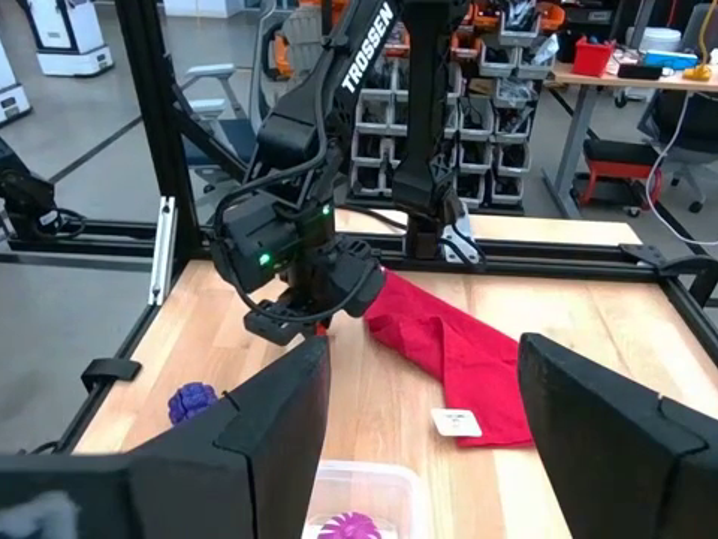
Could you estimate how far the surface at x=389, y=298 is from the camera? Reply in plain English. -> The surface at x=389, y=298 has a depth from the camera of 66 cm.
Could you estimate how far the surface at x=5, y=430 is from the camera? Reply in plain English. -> The surface at x=5, y=430 has a depth from the camera of 144 cm.
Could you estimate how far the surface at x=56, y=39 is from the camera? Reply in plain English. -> The surface at x=56, y=39 has a depth from the camera of 412 cm.
